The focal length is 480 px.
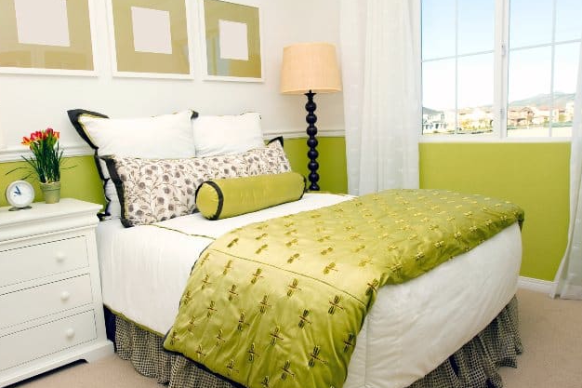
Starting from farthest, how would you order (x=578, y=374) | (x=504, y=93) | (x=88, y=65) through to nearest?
(x=504, y=93), (x=88, y=65), (x=578, y=374)

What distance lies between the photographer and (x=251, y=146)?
10.1 ft

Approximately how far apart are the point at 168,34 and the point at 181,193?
1.15 meters

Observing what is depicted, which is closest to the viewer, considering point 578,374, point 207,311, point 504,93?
point 207,311

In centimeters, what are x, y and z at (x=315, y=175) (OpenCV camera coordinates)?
(19, -14, 377)

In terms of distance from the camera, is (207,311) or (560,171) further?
(560,171)

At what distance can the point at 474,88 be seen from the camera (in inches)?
127

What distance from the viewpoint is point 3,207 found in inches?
91.5

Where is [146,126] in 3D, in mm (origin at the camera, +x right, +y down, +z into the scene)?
(-794, -372, 2616)

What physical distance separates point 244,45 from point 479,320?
2456mm

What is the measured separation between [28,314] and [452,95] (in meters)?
2.83

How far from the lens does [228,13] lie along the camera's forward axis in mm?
3326

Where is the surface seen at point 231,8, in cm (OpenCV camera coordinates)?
(-42, -128, 334)

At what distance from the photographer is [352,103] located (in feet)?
11.8

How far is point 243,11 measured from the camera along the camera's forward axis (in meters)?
3.43

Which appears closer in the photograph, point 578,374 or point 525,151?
point 578,374

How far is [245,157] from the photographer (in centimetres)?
279

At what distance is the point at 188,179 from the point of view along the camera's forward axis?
2473 mm

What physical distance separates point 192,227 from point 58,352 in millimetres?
840

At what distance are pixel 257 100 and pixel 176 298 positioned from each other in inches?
81.7

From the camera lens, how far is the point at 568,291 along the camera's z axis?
9.44 ft

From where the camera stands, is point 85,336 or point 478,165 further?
point 478,165

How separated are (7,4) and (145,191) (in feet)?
3.77
